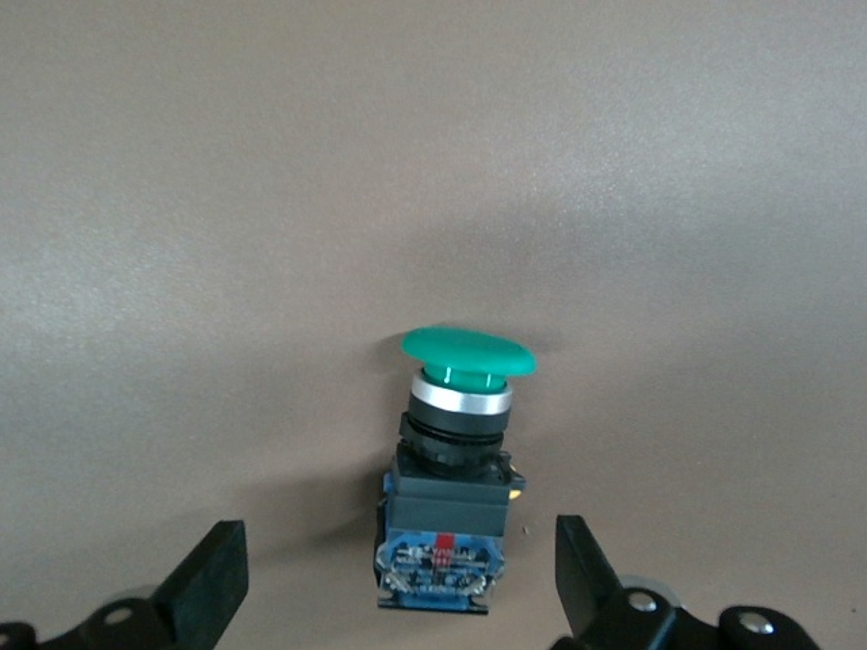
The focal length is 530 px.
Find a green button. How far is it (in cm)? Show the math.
Location: (465, 359)
Edge pixels: (406, 352), (534, 370)
Size in the image = sqrt((534 - 406)**2 + (370 - 352)**2) = 129 px
True size ~ 3.6 cm
Depth = focal length * true size / size in the image = 530 * 3.6 / 129 = 14.8 cm
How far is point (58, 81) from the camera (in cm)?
14.7
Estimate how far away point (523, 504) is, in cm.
17.8
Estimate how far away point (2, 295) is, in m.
0.15
